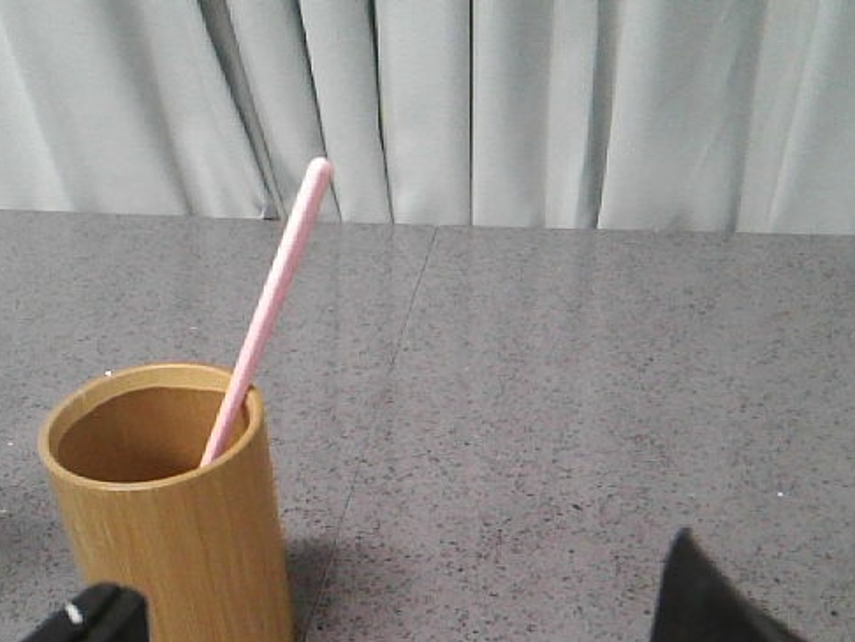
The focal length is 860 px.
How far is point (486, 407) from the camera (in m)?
0.543
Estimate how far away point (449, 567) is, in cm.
43.2
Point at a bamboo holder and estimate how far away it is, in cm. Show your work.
Position in the image: (178, 532)
Endpoints: (84, 574), (277, 509)
Apparent size = sqrt((277 - 84)**2 + (574 - 509)**2) = 204 px
Real size ~ 7.5 cm
Distance = focal length * real size / apparent size = 860 * 7.5 / 204 = 31.6 cm
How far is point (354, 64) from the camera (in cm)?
70.8
